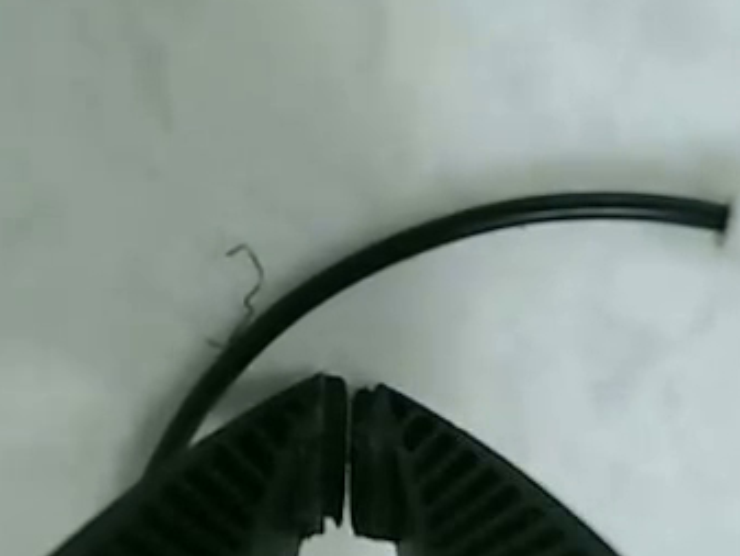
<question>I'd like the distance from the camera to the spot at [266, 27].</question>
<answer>Close to 5 in.</answer>
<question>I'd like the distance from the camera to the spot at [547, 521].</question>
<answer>Close to 4 in.</answer>
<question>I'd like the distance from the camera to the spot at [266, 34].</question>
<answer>Close to 5 in.</answer>
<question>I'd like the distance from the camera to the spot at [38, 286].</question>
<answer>Close to 6 in.</answer>
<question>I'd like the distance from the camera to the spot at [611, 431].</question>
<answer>Close to 6 in.</answer>
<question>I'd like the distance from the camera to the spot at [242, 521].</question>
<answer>Close to 4 in.</answer>
